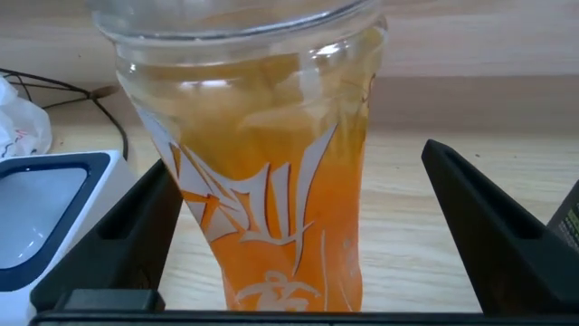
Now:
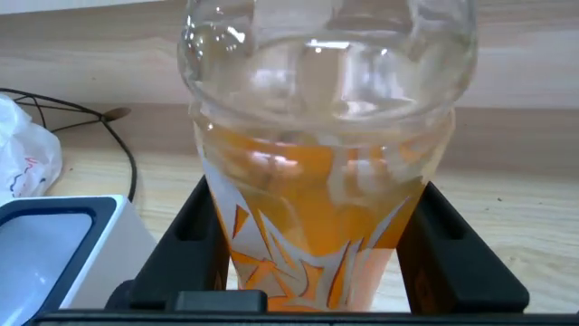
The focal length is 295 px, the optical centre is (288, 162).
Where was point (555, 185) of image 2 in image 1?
[530, 141]
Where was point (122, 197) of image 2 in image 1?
[115, 153]
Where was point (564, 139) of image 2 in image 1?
[541, 101]
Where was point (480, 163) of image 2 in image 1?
[461, 124]
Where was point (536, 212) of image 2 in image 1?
[512, 165]
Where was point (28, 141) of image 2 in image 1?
[16, 114]
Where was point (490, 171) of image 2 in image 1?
[471, 131]
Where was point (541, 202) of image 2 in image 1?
[516, 156]
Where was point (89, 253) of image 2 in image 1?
[85, 200]
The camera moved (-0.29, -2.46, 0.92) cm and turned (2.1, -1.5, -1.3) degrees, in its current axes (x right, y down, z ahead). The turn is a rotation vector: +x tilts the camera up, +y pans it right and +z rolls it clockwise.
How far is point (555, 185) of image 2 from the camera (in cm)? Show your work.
In image 1: (530, 141)
Lens distortion: small
With the camera's turn undone = (530, 141) rotated by (-2.1, 1.5, 1.3) degrees = (543, 157)
Disparity in y = 157 - 185 = -28 px
Pixels from centre = 157 - 162 = -5 px
Depth = (focal length * move down - pixels from centre * move ahead) / disparity = (295 * (-2.46) - (-5) * 0.92) / (-28) = (-725.7 - (-4.6)) / (-28) = -721.1 / (-28) = 25.8 cm
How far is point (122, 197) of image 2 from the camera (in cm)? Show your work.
In image 1: (115, 153)
Lens distortion: small
With the camera's turn undone = (115, 153) rotated by (-2.1, 1.5, 1.3) degrees = (125, 160)
Disparity in y = 160 - 197 = -37 px
Pixels from centre = 160 - 162 = -2 px
Depth = (focal length * move down - pixels from centre * move ahead) / disparity = (295 * (-2.46) - (-2) * 0.92) / (-37) = (-725.7 - (-1.84)) / (-37) = -723.86 / (-37) = 19.6 cm
